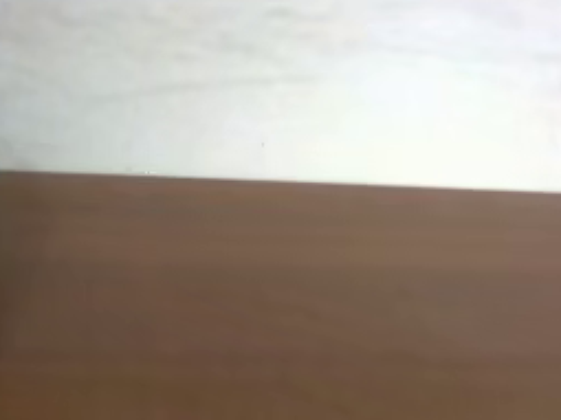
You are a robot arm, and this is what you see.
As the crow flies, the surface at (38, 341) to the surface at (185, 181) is 0.257 m.
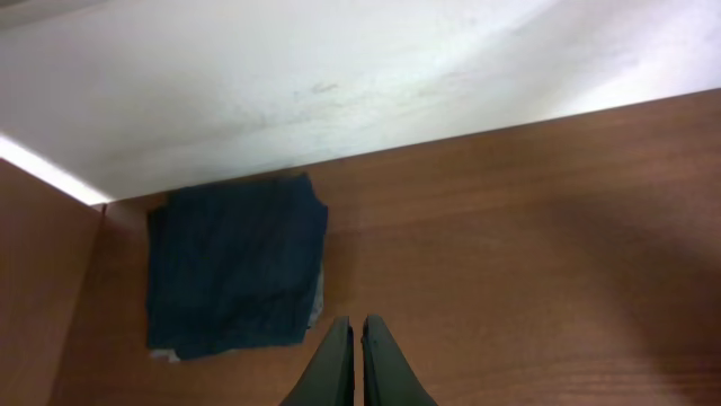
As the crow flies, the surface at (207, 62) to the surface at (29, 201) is 0.410 m.
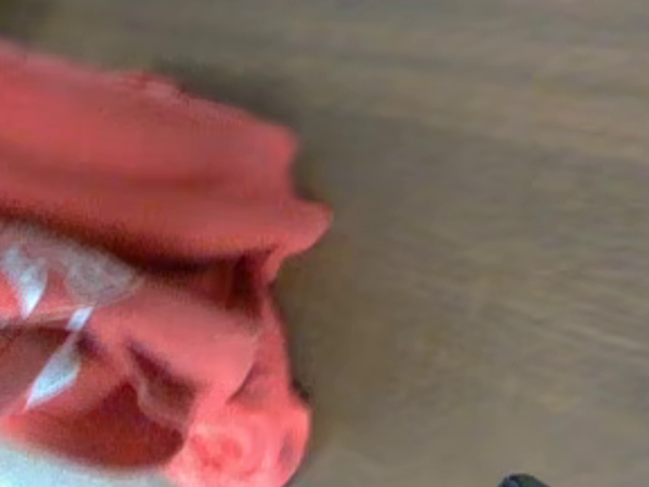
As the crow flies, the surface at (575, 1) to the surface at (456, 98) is 0.086 m.
